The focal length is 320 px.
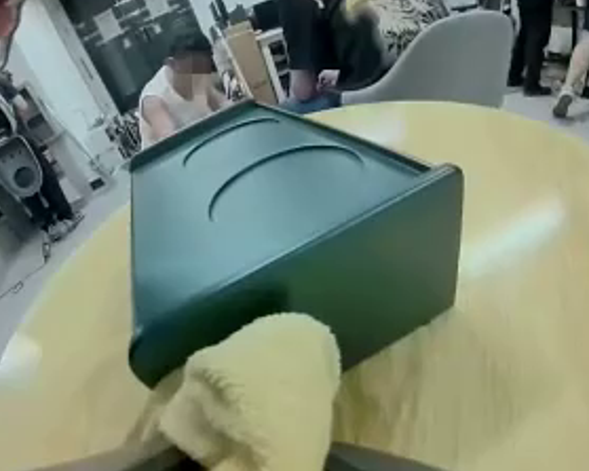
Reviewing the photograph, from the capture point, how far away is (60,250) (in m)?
2.230

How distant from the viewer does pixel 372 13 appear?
730 mm

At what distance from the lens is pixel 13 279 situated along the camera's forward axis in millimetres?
2077

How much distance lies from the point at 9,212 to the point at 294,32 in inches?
123.91

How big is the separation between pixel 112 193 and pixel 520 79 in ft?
12.565

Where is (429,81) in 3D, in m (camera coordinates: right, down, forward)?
(0.305, -0.349, 0.680)

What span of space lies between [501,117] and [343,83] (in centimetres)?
67.5

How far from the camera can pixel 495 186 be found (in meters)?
0.238

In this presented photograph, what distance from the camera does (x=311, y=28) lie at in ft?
2.768

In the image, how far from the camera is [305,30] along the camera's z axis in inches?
33.69

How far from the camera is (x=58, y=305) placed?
289 millimetres

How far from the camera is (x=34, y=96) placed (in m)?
2.440

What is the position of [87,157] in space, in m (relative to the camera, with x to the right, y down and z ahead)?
(-2.123, -0.879, 2.906)

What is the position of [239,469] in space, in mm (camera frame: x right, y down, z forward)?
(-15, 70, 79)

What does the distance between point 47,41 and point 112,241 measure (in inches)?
171.85

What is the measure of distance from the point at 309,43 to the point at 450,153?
0.763m

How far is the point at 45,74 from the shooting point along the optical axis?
2.625m

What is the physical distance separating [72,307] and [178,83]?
5.045ft
